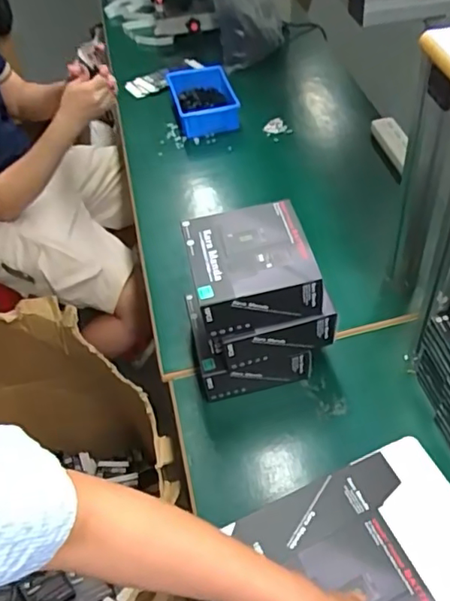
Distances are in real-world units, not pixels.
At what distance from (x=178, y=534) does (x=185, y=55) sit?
4.384ft

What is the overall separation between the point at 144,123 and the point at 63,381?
0.62m

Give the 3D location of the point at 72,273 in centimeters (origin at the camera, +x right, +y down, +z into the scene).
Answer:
(-31.9, -5.5, 125.1)

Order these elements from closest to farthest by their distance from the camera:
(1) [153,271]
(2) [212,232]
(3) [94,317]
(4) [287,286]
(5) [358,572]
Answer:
1. (5) [358,572]
2. (4) [287,286]
3. (2) [212,232]
4. (1) [153,271]
5. (3) [94,317]

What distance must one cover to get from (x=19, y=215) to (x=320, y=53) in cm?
83.5

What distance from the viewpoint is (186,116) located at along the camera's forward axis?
47.30 inches

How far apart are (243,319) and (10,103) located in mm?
945

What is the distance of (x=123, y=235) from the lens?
4.867 ft

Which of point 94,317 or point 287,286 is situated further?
point 94,317

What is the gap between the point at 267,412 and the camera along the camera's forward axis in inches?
30.49

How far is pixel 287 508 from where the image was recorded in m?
0.63

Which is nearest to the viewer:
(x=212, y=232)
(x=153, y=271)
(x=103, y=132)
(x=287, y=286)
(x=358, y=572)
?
(x=358, y=572)

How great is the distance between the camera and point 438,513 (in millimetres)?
606

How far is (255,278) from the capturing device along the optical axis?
0.67 meters

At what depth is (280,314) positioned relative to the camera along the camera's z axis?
69.3cm

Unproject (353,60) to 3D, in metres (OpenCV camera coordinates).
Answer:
(0.314, -0.571, 1.301)

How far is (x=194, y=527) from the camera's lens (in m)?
0.43

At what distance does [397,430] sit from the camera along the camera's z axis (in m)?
0.73

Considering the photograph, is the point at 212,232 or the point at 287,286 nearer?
the point at 287,286

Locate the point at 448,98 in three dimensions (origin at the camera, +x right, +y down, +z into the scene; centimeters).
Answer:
(20.2, -18.0, 47.5)

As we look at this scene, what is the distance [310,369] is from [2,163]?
2.590 ft

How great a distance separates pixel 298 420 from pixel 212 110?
0.73 m
